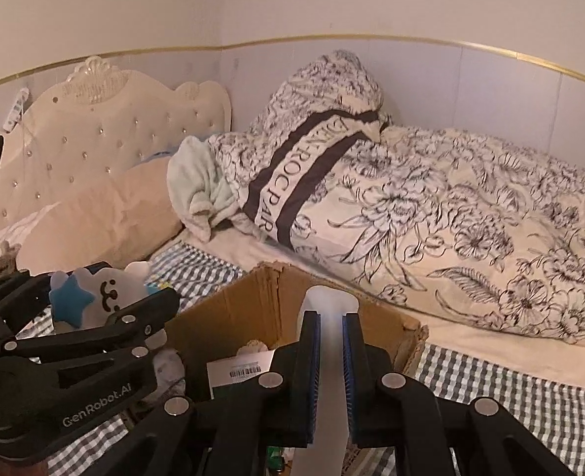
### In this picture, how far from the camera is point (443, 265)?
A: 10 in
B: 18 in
B

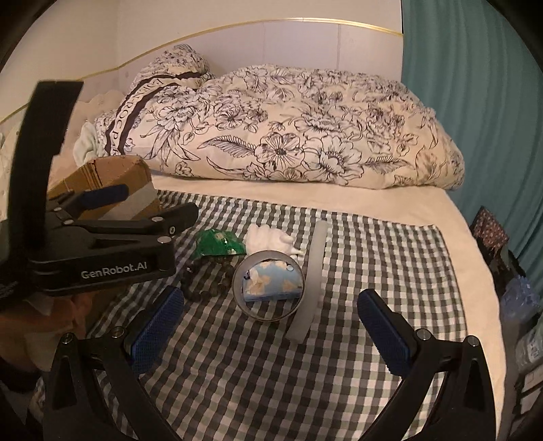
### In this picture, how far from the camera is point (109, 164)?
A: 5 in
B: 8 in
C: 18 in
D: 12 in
D

